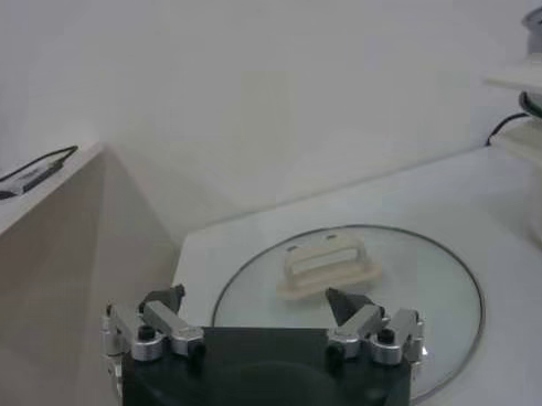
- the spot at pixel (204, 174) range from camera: 603 mm
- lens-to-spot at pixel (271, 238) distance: 545 mm
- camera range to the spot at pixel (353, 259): 386 mm
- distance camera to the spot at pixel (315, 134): 594 mm
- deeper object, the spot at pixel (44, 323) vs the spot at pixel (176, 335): The spot at pixel (44, 323)
